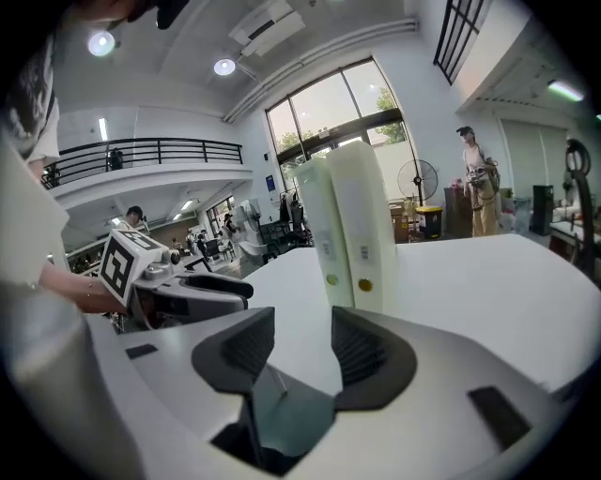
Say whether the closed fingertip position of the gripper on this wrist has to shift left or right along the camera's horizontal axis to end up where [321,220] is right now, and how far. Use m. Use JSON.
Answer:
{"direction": "right", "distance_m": 0.045}

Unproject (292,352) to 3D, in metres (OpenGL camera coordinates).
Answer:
(-0.014, -0.215, -0.216)

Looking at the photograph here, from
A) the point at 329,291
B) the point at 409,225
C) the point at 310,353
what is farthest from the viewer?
the point at 409,225

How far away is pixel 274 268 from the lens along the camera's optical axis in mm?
648

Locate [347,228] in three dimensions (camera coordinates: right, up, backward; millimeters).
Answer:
(77, 13, -222)

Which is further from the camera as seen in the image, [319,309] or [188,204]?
[188,204]

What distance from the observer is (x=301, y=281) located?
477mm

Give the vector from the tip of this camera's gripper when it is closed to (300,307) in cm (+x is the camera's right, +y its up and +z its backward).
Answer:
(0.6, -13.3, -24.1)

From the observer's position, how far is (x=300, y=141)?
136.55 inches

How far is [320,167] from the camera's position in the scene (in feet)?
0.727

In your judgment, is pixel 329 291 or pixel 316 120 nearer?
pixel 329 291

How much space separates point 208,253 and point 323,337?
5.939 meters

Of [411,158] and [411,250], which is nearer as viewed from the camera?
[411,250]

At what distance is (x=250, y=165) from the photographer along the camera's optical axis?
429.2 centimetres

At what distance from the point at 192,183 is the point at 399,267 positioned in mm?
4318

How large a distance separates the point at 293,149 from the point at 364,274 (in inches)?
168.26

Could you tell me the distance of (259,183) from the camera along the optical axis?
169.59 inches

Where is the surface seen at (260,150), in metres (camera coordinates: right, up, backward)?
(-1.243, 2.699, -3.936)

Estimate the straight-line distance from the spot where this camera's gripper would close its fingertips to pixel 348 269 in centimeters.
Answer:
17.9

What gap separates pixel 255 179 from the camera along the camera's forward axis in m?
4.338

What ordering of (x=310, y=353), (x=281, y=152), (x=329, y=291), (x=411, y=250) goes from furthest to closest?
(x=281, y=152), (x=411, y=250), (x=329, y=291), (x=310, y=353)

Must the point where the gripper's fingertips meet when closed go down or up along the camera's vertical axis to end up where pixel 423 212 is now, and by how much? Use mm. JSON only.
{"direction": "up", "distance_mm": 457}

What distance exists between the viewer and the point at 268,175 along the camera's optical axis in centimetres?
405.5

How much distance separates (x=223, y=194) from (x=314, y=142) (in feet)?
13.731

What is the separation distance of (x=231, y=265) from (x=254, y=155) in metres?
3.543

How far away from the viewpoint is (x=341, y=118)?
2.803 m

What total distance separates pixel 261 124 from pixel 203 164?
7.250ft
